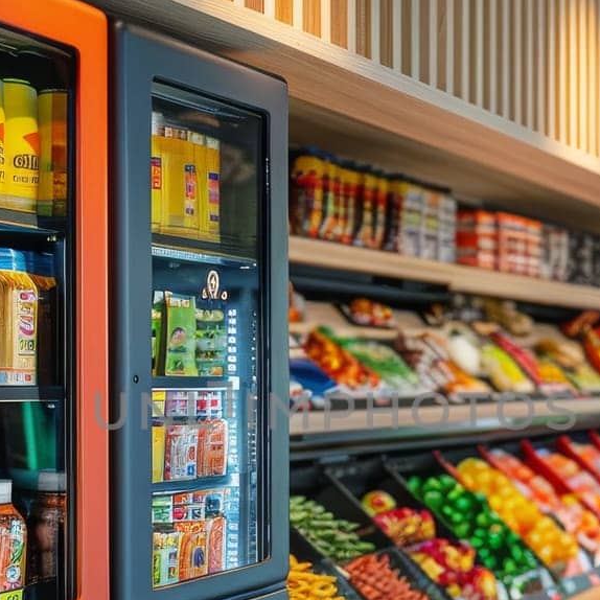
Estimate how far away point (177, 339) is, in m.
2.592
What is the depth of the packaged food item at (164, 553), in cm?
250.6
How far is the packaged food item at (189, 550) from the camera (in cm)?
258.8
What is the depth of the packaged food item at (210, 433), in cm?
266.6
